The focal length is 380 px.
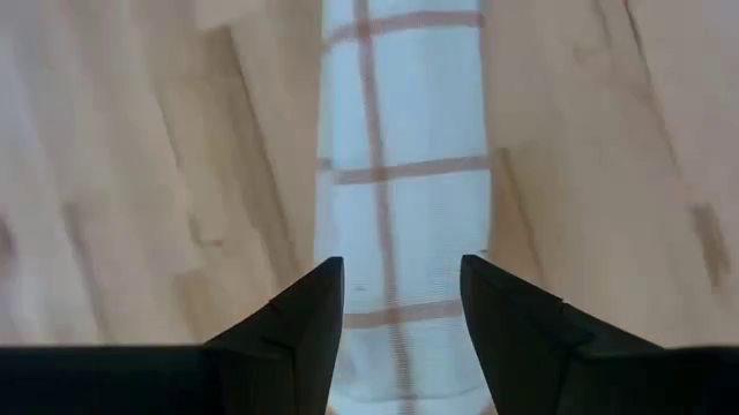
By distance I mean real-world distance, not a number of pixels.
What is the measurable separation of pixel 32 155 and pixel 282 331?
0.294 m

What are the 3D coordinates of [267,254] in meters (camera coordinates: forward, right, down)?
(0.225, -0.063, 0.026)

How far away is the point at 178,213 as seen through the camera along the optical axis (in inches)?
9.23

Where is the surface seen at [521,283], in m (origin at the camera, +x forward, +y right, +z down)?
(0.087, 0.035, 0.017)

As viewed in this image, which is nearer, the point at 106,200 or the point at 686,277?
the point at 686,277

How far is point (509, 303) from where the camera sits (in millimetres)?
77

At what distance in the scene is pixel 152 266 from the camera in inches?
9.46

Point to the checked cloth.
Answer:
(404, 173)

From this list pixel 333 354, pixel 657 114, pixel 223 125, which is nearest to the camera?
pixel 333 354

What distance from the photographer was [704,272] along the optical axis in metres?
0.184

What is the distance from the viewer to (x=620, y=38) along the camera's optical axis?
0.604ft

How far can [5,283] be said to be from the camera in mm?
263

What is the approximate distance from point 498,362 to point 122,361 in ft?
0.241

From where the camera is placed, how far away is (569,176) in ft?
0.631

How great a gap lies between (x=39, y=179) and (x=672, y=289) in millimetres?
389

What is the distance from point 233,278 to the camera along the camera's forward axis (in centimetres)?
23.0

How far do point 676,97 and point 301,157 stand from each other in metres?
0.195

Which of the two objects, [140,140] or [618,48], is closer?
[618,48]
